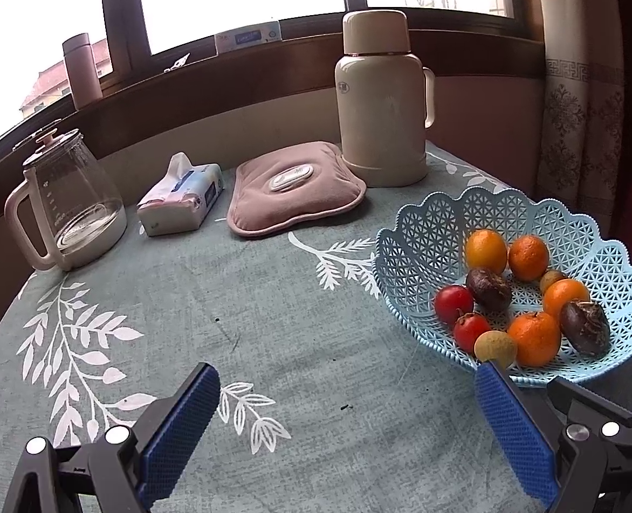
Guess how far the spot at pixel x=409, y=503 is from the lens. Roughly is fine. 14 cm
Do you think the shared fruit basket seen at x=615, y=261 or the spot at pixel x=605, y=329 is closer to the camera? The spot at pixel x=605, y=329
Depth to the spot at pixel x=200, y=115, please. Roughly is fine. 57 cm
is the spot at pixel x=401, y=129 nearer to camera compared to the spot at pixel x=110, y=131 Yes
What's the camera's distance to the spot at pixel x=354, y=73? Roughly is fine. 37 cm
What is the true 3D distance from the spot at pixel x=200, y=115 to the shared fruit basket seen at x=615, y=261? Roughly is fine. 67 cm
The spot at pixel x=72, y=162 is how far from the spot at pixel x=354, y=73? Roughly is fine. 42 cm
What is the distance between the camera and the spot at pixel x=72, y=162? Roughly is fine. 38 cm
